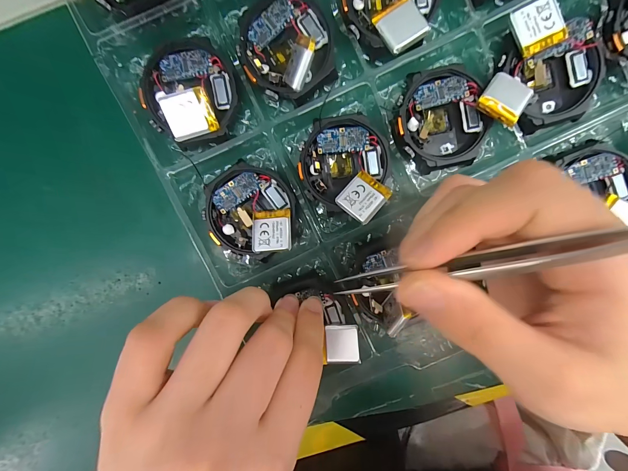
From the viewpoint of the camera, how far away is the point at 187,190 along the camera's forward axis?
158 mm

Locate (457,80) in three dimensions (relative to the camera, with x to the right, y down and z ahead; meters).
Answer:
(0.076, -0.082, 0.150)

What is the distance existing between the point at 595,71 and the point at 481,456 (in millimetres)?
290

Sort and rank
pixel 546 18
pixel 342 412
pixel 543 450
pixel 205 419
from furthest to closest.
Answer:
pixel 543 450, pixel 342 412, pixel 546 18, pixel 205 419

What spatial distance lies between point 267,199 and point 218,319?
0.076 meters

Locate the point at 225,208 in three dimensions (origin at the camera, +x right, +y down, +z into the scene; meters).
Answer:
(-0.049, -0.015, 0.155)

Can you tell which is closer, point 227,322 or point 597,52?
point 227,322

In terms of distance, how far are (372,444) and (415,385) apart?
0.048 metres

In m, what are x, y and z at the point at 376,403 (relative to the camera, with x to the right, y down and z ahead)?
(0.040, 0.107, 0.181)

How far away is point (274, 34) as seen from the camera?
5.79 inches

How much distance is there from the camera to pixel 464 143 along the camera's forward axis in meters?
0.160

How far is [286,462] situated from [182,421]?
0.038m

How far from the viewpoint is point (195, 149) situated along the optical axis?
0.526ft

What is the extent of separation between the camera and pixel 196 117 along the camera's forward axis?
14.3 cm

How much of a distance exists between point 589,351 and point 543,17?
6.10 inches

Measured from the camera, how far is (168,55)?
146 mm

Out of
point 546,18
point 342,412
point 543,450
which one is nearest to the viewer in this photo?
point 546,18

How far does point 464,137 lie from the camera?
160 mm

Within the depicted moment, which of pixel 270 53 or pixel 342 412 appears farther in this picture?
pixel 342 412

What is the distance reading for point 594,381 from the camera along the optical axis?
0.086 metres

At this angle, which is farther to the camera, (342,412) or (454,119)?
(342,412)

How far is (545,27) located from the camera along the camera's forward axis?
140 mm

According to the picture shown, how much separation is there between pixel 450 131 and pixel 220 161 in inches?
5.20
